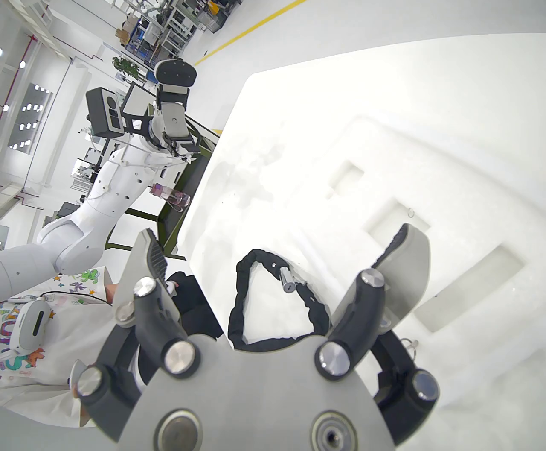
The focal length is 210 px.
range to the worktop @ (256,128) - 0.532 metres
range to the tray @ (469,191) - 0.175 metres
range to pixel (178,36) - 5.083 metres
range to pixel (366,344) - 0.064 metres
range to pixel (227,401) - 0.050 metres
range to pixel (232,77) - 2.715 metres
